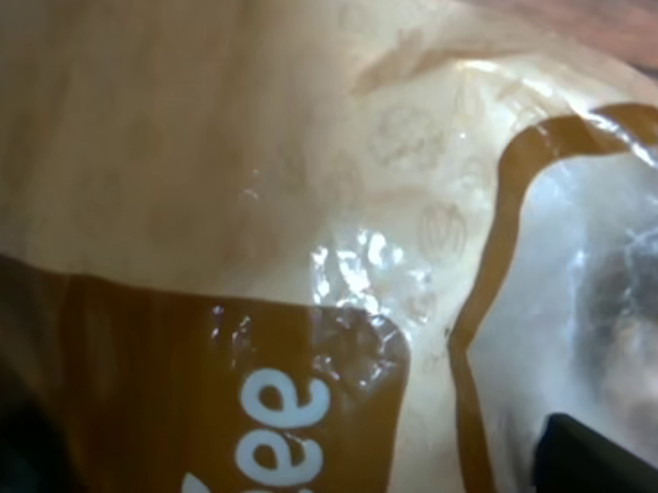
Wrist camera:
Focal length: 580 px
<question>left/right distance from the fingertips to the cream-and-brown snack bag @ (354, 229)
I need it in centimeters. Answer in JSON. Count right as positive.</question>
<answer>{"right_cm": 0.9}</answer>
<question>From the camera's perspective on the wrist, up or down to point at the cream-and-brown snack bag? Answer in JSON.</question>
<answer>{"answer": "up"}</answer>
